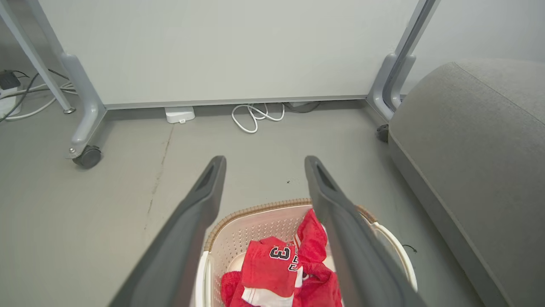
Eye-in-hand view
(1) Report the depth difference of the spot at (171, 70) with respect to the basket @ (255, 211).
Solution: The spot at (171, 70) is farther by 23.3 centimetres.
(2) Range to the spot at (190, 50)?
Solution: About 55.3 centimetres.
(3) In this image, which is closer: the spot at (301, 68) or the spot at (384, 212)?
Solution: The nearer one is the spot at (384, 212).
